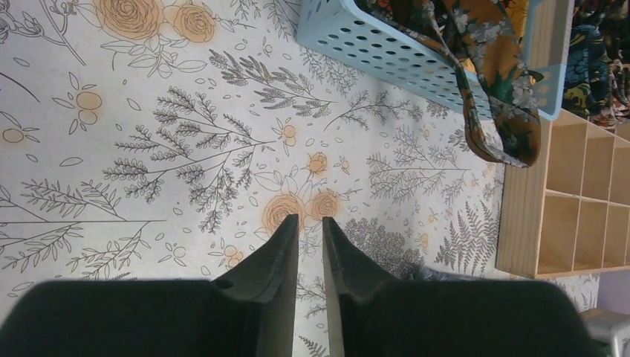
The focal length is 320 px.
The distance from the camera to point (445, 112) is 14.6 in.
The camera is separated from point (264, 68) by 10.0 in.
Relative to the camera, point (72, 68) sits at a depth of 7.5 in.
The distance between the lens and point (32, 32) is 7.1 in.
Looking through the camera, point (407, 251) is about 13.7 in away.
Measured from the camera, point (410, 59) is 9.9 in away.
